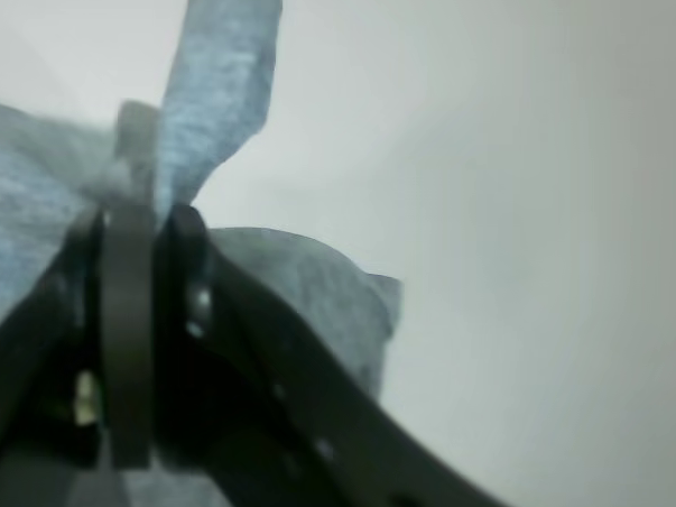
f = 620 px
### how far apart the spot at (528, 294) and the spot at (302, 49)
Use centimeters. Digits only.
13.0

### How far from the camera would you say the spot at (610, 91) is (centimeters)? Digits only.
29.7

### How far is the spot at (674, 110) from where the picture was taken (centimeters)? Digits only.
31.1

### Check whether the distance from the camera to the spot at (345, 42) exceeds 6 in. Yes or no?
yes

